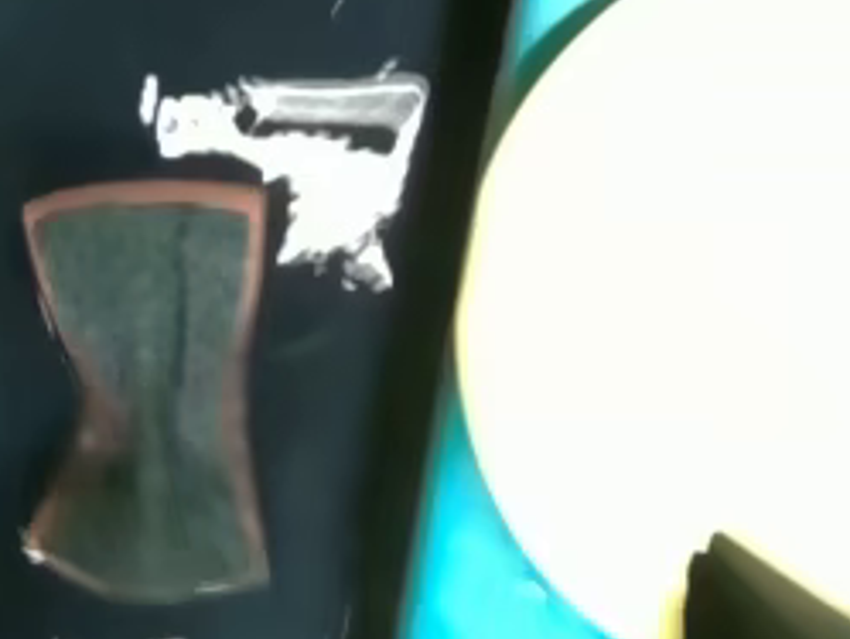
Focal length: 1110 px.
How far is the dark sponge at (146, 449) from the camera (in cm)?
25.6
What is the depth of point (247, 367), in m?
0.270
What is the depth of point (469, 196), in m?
0.247
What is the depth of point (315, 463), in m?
0.272
